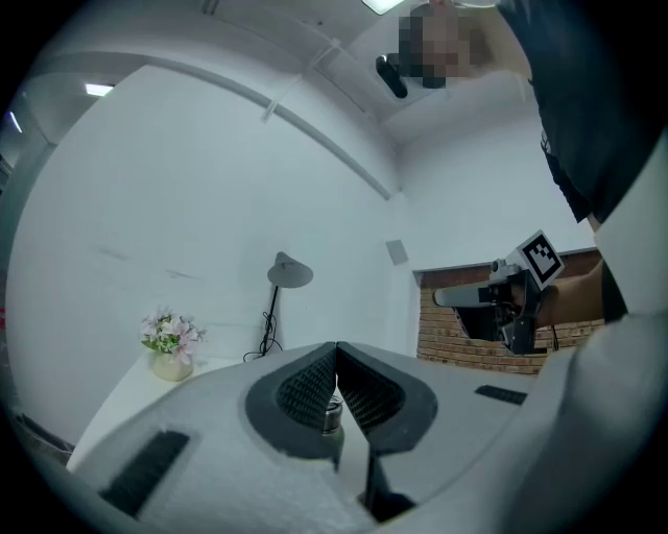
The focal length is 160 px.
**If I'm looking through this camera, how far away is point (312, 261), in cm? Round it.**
83 cm

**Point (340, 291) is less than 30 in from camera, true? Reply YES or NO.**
NO

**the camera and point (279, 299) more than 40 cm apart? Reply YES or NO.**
YES

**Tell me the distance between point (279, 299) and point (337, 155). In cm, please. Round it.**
113 cm

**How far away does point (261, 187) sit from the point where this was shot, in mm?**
681 mm

